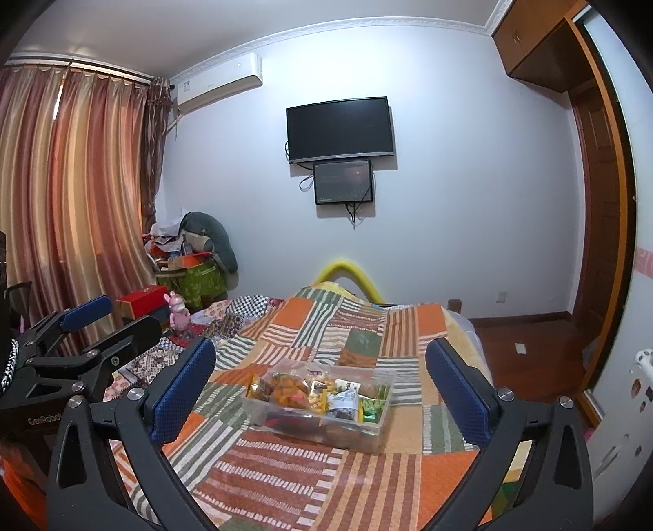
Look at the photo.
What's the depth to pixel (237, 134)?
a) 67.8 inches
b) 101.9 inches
a
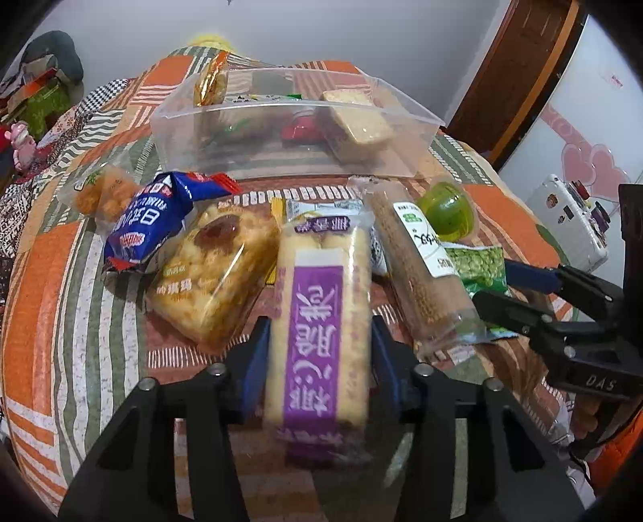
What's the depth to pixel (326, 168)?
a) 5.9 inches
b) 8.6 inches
b
